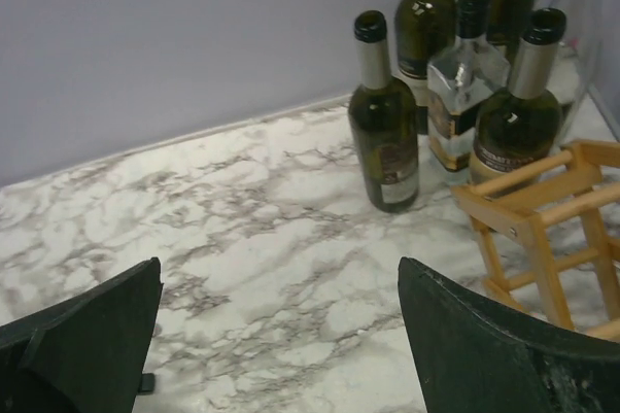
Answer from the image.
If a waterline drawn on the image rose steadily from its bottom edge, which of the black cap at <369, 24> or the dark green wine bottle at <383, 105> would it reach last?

the black cap

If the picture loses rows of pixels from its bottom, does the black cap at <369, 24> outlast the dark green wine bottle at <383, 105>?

yes

